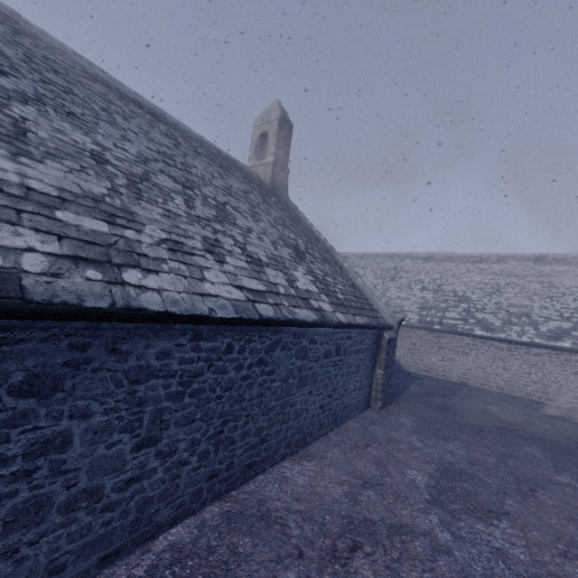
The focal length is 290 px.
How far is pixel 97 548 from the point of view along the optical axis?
3100 millimetres

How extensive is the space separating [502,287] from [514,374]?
20.3 ft

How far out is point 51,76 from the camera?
5.69 metres

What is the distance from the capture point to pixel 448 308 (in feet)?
61.2

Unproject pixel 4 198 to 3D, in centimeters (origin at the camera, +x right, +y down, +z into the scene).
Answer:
(-285, -91, 290)

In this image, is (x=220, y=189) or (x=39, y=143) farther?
(x=220, y=189)

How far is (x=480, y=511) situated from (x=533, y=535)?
71 cm

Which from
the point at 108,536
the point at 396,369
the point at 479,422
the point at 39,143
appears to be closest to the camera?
the point at 108,536

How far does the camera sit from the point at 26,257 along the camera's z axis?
261 cm

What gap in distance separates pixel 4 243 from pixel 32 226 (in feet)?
1.31

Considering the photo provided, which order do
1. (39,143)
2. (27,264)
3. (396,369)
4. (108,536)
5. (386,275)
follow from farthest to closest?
(386,275) → (396,369) → (39,143) → (108,536) → (27,264)

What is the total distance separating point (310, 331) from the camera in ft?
20.9

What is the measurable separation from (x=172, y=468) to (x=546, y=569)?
5306 mm

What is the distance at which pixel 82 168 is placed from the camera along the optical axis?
4.18 m

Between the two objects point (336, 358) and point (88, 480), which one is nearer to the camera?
point (88, 480)

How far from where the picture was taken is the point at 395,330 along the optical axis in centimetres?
1056

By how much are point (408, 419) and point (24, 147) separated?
10925mm

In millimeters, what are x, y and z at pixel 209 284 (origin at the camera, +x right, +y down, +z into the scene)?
(-1203, -75, 4352)

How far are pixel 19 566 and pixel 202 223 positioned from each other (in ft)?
16.1

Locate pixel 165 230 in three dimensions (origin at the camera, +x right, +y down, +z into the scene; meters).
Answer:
(-1.94, -0.92, 4.55)

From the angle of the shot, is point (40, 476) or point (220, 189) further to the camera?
point (220, 189)

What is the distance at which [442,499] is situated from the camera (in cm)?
526

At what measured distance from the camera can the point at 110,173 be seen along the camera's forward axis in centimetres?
460
